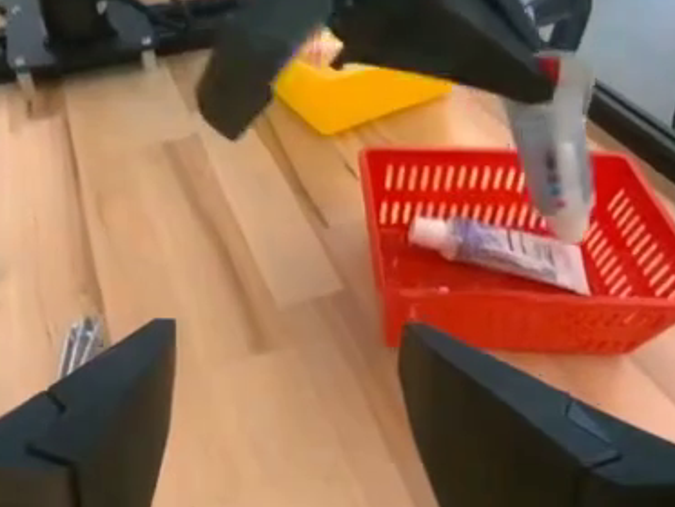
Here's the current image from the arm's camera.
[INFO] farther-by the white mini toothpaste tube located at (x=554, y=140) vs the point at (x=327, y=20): 76 millimeters
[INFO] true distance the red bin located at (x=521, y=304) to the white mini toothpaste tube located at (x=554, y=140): 77 millimeters
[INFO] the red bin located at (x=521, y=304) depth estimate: 284 millimeters
